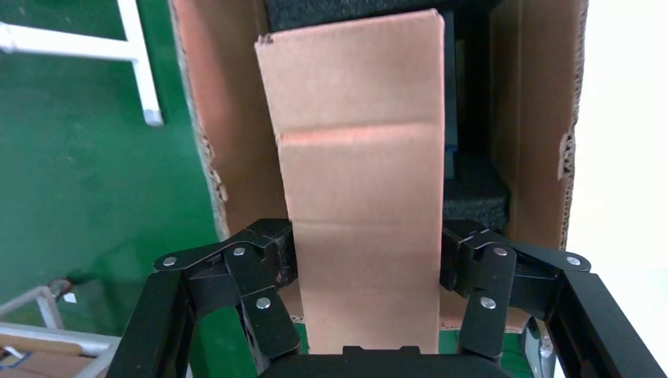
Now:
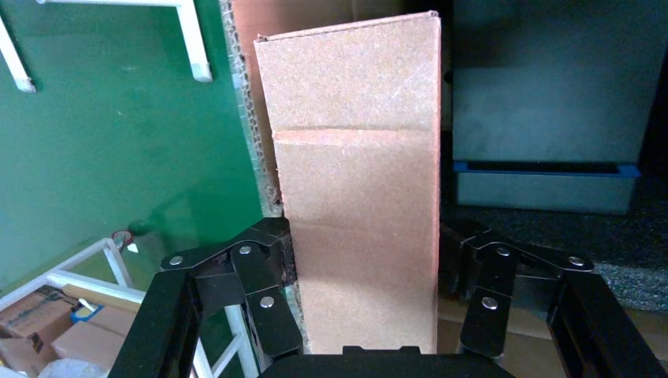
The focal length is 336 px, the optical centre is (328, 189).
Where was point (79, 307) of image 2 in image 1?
[5, 355]
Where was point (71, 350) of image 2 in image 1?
out of view
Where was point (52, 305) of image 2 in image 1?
out of view
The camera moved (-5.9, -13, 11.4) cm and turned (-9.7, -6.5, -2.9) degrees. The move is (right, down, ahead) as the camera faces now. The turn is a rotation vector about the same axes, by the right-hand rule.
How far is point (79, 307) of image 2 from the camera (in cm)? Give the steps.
In image 1: (5, 355)
Lens distortion: too large to triangulate
Depth by eye ≈ 122.5 cm
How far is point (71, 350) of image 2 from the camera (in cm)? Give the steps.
In image 1: out of view, so can't triangulate
Depth by eye ≈ 105.4 cm
